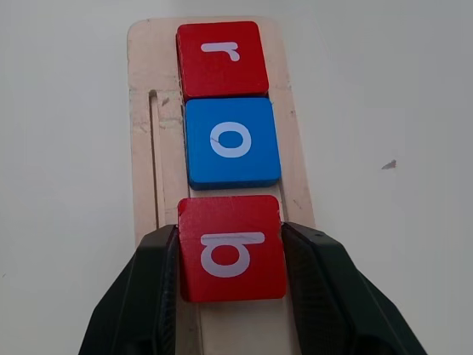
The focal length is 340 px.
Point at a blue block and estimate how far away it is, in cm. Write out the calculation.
Position in the image: (231, 147)
Endpoints: (186, 145), (277, 140)
Apparent size = √((277 - 186)² + (145 - 140)²) = 91 px
Real size ≈ 3.0 cm
Depth = focal length · real size / apparent size = 340 · 3.0 / 91 = 11.2 cm
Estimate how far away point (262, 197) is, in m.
0.103
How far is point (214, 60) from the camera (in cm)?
11.6
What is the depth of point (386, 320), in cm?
6.3
